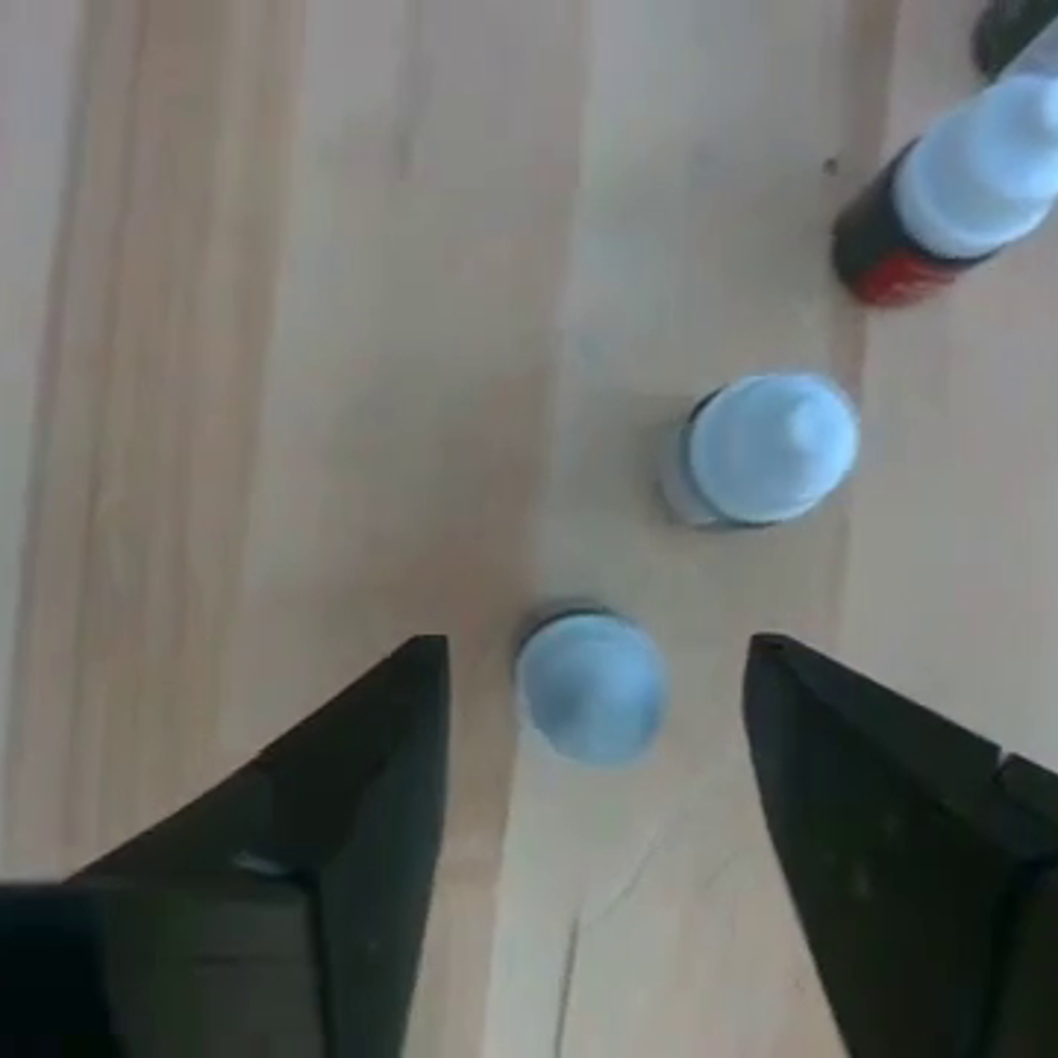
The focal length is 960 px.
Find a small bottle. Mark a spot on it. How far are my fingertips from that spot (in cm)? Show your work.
Where the fingertips would meet: at (625, 691), depth ~ 10.9 cm
Small bottle: at (965, 192), depth ~ 10.8 cm
Forward = object depth - fingertip depth = 10.8 - 10.9 = -0.1 cm
Right of the fingertips ~ 3.9 cm
Down from the fingertips ~ -5.7 cm
Straight-line distance = sqrt(forward**2 + right**2 + down**2) = sqrt((-0.1)**2 + 3.9**2 + (-5.7)**2) = 6.9 cm
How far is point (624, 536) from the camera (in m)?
0.142
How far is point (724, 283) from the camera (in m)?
0.144
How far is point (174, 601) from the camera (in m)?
0.142
